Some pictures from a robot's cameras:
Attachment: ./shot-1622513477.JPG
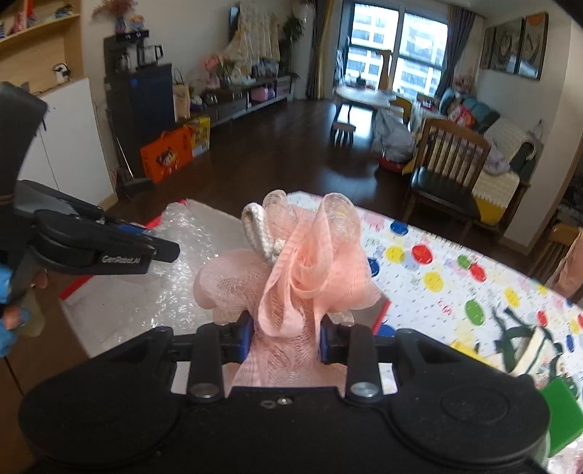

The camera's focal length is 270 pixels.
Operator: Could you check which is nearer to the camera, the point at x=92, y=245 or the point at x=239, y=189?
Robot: the point at x=92, y=245
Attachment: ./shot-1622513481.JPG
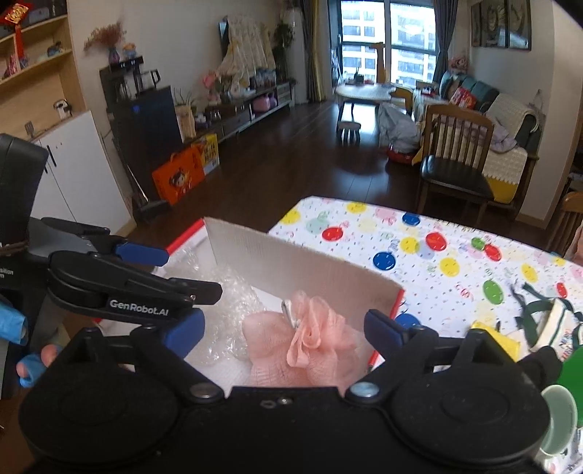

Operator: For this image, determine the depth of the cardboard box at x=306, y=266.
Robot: 0.32 m
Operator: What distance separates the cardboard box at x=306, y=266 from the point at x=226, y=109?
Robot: 2.80 m
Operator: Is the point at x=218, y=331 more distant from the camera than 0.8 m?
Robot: no
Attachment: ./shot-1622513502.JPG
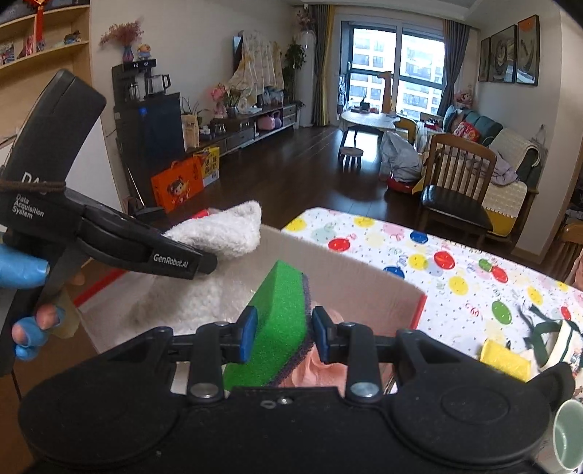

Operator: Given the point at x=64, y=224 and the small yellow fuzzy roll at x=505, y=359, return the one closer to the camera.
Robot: the point at x=64, y=224
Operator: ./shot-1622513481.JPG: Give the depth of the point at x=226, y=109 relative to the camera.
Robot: 2.58 m
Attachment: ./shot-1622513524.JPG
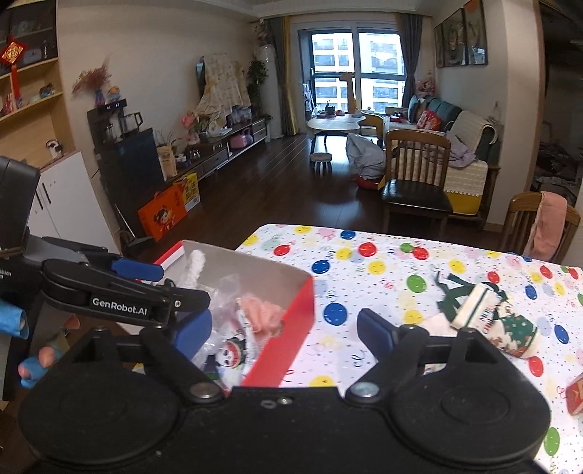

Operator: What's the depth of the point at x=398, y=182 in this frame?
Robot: 1.62 m
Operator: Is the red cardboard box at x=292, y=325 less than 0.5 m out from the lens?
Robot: yes
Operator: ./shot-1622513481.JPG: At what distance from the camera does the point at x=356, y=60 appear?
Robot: 3.75 m
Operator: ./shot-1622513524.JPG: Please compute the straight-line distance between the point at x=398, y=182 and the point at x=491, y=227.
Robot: 0.96 m
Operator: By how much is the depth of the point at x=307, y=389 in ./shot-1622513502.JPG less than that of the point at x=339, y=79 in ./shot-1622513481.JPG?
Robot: 4.10 m
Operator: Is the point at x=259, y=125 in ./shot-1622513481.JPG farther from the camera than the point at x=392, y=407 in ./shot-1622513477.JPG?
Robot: yes
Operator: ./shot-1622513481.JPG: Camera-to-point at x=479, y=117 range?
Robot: 1.14 m
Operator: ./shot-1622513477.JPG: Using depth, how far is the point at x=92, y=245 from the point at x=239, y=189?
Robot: 1.83 m
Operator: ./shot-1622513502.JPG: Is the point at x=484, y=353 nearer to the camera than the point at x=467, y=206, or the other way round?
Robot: the point at x=484, y=353
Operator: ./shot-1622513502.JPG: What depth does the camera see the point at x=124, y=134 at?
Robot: 1.67 m
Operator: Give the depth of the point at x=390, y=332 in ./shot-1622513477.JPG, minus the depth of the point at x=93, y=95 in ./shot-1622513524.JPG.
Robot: -1.22 m
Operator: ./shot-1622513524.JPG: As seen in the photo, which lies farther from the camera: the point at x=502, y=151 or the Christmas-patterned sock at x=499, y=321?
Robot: the point at x=502, y=151
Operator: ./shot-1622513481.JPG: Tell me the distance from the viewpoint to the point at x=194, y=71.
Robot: 2.29 m
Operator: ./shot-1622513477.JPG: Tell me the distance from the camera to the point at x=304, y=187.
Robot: 1.94 m
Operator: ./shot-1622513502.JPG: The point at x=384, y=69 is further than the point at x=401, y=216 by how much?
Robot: 1.69 m
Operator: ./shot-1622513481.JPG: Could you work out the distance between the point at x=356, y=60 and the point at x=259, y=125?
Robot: 2.30 m
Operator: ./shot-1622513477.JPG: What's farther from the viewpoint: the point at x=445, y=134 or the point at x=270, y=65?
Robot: the point at x=270, y=65
